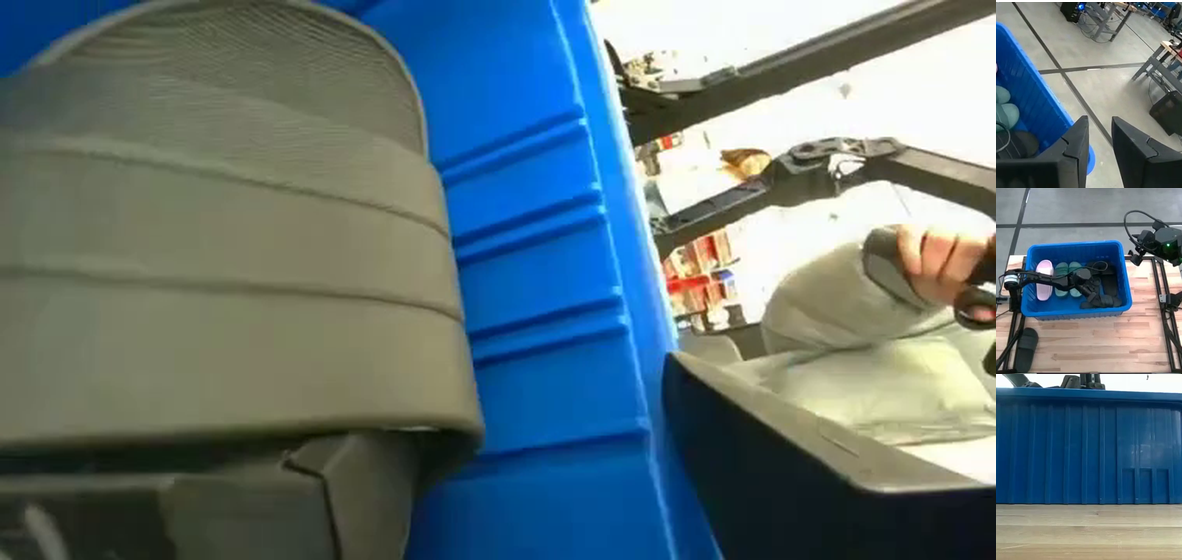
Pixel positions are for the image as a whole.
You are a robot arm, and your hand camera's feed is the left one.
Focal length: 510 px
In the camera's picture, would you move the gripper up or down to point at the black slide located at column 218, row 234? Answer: Up.
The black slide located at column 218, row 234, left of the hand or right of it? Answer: Left.
